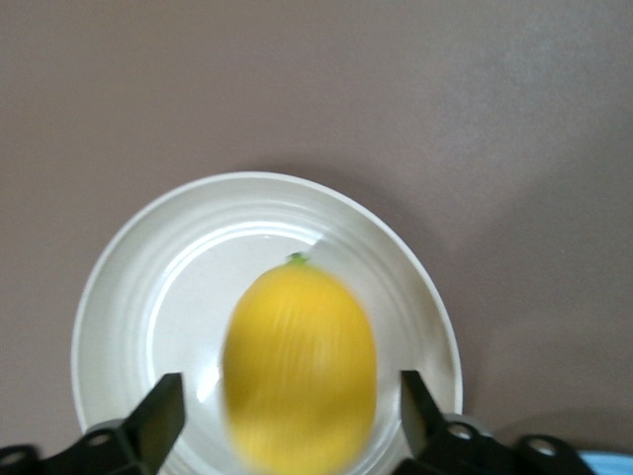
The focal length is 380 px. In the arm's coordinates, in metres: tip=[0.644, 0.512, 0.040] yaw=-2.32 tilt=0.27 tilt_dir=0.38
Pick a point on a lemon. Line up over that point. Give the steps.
Lemon: pixel (300, 355)
Spot straight below the gripper: (293, 378)
Error right in the picture ≈ 0.005 m
Error up in the picture ≈ 0.011 m
Picture right, in the arm's axes = (cos(yaw), sin(yaw)) = (cos(-2.32), sin(-2.32)) = (-0.681, -0.732)
Picture up, in the arm's axes = (-sin(yaw), cos(yaw)) = (0.732, -0.681)
Move = error right * picture right + error up * picture up = 0.005 * (-0.681, -0.732) + 0.011 * (0.732, -0.681) = (0.005, -0.011) m
Target = tip + move = (0.644, 0.512) + (0.005, -0.011) = (0.649, 0.501) m
Length of the move = sqrt(0.005^2 + (-0.011)^2) = 0.012 m
Already lined up (within 0.02 m)? 0.012 < 0.02, so yes
